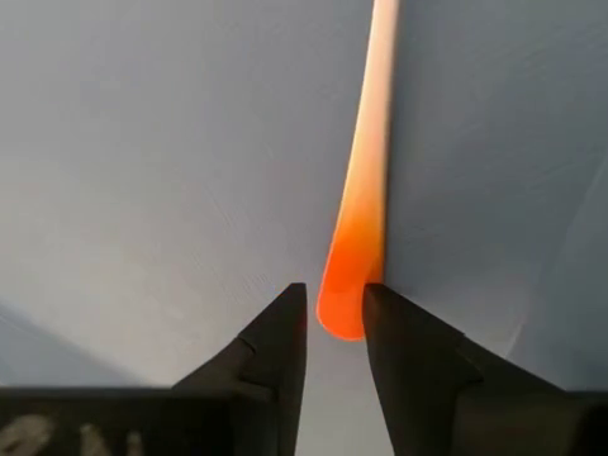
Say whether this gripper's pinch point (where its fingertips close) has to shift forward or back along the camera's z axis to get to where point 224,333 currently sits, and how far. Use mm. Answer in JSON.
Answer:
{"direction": "forward", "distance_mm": 25}

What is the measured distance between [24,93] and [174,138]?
0.062 metres

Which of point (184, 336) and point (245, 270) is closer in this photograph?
point (245, 270)

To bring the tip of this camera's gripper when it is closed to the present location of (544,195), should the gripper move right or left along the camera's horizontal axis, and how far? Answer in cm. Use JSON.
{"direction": "right", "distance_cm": 3.8}

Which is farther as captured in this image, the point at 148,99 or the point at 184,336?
the point at 184,336

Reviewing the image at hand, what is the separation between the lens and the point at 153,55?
109 millimetres

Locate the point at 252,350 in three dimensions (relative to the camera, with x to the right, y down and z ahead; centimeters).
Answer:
(-0.8, 2.0, 6.6)

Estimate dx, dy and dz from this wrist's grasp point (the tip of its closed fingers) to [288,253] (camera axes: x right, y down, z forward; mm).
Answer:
(-15, -12, 3)

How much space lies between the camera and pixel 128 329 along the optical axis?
0.158 meters

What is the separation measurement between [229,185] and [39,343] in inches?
5.92

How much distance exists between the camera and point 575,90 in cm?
7.5

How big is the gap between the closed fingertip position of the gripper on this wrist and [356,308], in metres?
0.005

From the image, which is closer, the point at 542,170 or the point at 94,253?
the point at 542,170

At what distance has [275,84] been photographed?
97 millimetres

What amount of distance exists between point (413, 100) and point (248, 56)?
0.133 ft

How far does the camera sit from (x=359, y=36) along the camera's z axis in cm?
8.6

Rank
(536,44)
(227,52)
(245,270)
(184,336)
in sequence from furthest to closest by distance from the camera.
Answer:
(184,336) > (245,270) > (227,52) > (536,44)

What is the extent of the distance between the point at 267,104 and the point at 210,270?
0.179ft

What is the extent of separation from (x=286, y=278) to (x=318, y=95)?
0.050 meters

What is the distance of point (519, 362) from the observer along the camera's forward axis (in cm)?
9.6

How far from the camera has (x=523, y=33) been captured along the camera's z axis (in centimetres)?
7.5

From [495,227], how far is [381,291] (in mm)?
29

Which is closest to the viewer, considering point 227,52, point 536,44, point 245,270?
point 536,44

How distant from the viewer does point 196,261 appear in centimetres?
12.8

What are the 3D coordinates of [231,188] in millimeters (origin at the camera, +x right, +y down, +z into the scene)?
(-20, -11, 113)

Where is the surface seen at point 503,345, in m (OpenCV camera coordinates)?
(0.047, 0.028, 0.097)

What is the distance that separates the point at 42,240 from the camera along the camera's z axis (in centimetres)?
16.1
